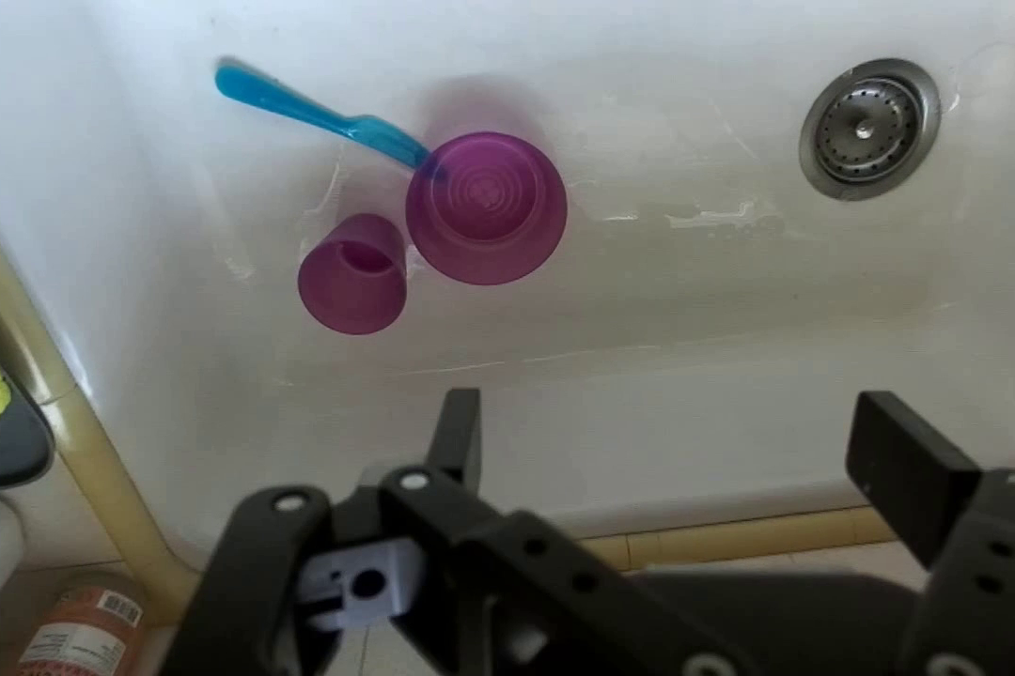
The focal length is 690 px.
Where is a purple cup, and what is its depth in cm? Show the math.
Pixel: (350, 300)
Edge pixels: (298, 274), (405, 274)
Apparent span = 405 − 298 = 107 px
Real span ≈ 7.8 cm
Distance from the camera = focal length × real span ÷ apparent span = 690 × 7.8 ÷ 107 = 50.3 cm
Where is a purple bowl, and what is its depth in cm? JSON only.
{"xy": [490, 264], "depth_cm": 54.9}
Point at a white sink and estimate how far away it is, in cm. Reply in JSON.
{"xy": [678, 432], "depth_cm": 58.1}
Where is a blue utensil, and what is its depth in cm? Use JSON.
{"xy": [301, 108], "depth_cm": 50.0}
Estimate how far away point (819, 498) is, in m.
0.544
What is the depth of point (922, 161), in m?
0.565
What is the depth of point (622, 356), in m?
0.624
